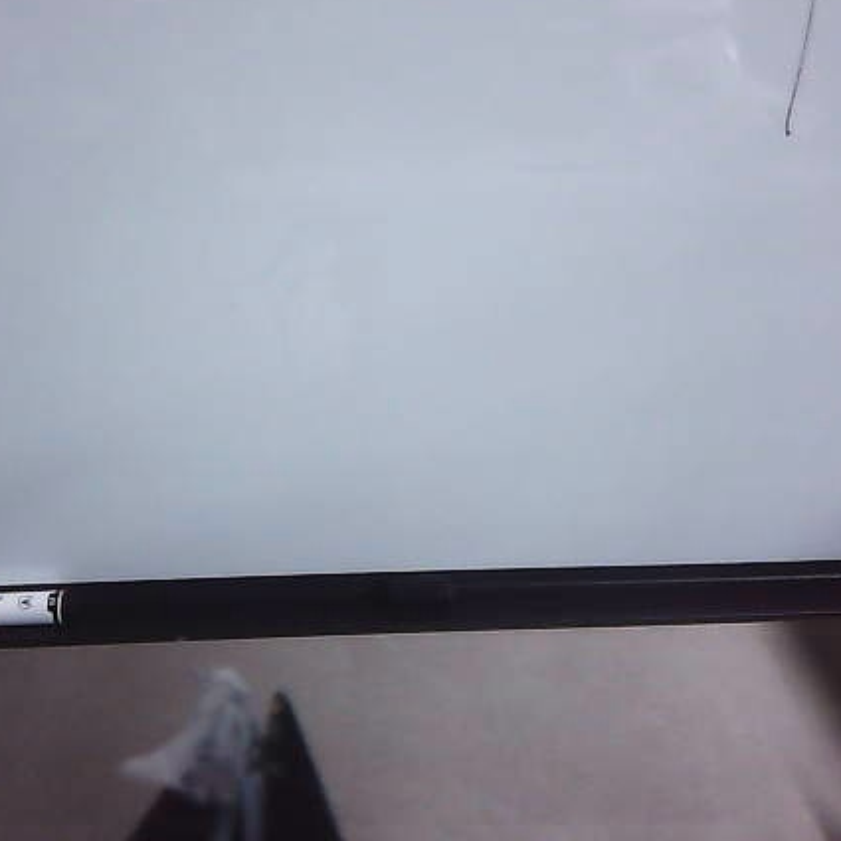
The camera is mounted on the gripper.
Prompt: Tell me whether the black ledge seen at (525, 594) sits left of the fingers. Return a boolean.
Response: false

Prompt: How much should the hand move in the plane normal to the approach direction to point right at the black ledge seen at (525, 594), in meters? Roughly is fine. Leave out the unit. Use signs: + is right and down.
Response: 0.10, 0.24

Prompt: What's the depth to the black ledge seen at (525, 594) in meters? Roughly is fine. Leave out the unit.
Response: 0.46

